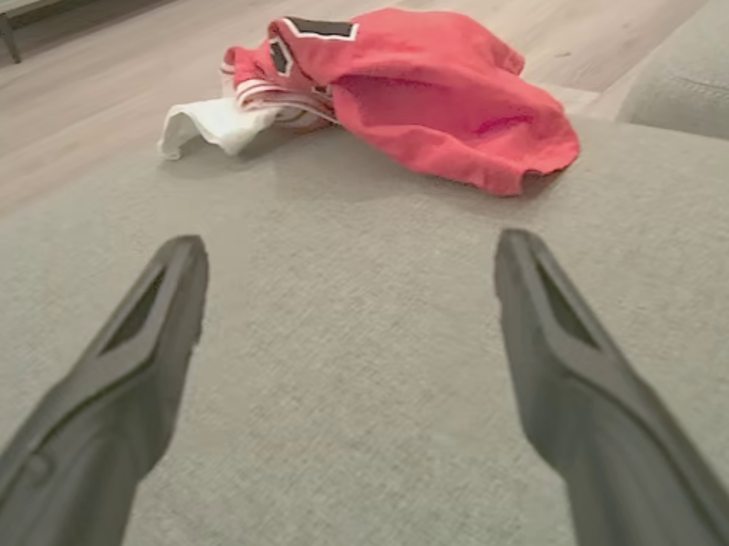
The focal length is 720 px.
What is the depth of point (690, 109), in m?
0.54
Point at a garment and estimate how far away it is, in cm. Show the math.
Pixel: (407, 73)
Edges: (269, 28), (578, 146)
Apparent size = √((578 - 269)² + (146 - 28)²) = 331 px
Real size ≈ 18.2 cm
Depth = focal length · real size / apparent size = 720 · 18.2 / 331 = 39.6 cm
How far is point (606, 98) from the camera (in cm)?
127.4
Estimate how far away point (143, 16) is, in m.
2.21
